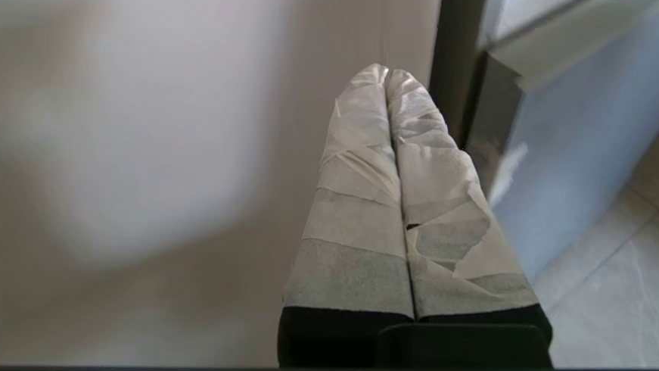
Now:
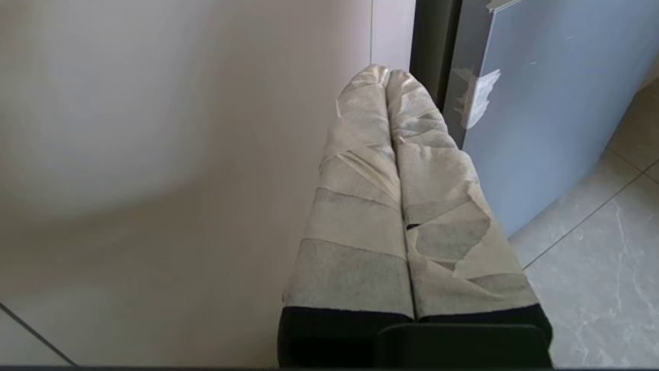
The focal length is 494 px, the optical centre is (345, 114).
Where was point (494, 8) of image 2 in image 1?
[524, 85]
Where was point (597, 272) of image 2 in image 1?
[616, 326]
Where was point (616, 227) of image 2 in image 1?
[634, 273]
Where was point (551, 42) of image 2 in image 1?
[584, 106]
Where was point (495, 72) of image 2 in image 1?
[521, 147]
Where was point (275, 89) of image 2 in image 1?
[262, 188]
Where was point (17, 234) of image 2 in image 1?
out of view
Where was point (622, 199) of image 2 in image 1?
[640, 241]
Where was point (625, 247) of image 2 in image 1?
[645, 296]
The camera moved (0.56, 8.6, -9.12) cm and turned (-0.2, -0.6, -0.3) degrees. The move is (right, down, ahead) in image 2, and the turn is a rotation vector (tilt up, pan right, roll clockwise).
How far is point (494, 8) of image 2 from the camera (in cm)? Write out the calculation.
Same point in image 1: (524, 85)
Lens distortion: small
Without the rotation = (524, 85) rotated by (0.2, 0.6, 0.3) degrees = (530, 84)
Disparity in y = 84 - 8 = 76 px
Pixels from centre = 84 - 114 = -30 px
Depth = (focal length * move down - pixels from centre * move ahead) / disparity = (494 * 8.6 - (-30) * (-9.12)) / 76 = (4248.4 - 273.6) / 76 = 3974.8 / 76 = 52.3 cm
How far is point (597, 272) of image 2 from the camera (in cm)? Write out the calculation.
Same point in image 1: (616, 326)
Lens distortion: small
Without the rotation = (616, 326) rotated by (0.2, 0.6, 0.3) degrees = (621, 327)
Disparity in y = 327 - 272 = 55 px
Pixels from centre = 327 - 114 = 213 px
Depth = (focal length * move down - pixels from centre * move ahead) / disparity = (494 * 8.6 - 213 * (-9.12)) / 55 = (4248.4 - (-1942.56)) / 55 = 6190.96 / 55 = 112.6 cm
